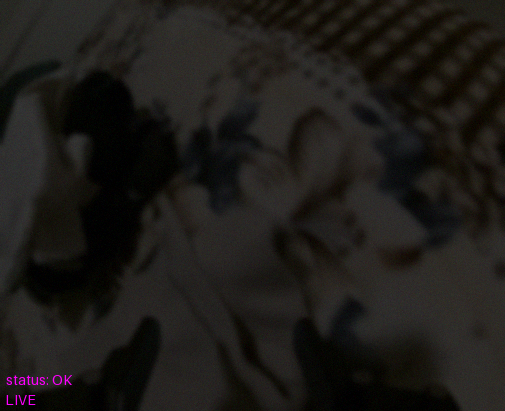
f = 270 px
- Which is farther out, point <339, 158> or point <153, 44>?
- Point <153, 44>
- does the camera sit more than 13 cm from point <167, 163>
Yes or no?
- Yes
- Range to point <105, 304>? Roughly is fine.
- 28 cm
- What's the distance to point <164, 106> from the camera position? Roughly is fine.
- 34 cm
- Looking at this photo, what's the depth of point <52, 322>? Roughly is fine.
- 36 cm
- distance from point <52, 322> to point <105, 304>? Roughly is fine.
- 21 cm
